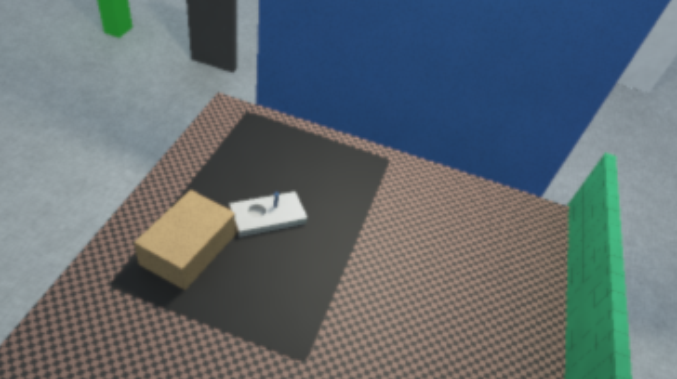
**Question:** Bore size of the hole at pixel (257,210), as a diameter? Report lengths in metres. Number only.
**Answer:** 0.031

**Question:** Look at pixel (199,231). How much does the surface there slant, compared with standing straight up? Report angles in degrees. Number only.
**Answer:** 89

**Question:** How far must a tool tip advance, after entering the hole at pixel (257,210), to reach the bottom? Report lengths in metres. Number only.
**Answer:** 0.013

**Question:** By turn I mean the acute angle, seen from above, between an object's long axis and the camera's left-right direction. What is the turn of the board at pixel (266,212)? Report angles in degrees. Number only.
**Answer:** 22

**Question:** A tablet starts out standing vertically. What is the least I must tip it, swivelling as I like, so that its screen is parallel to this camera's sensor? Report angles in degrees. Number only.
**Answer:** 44

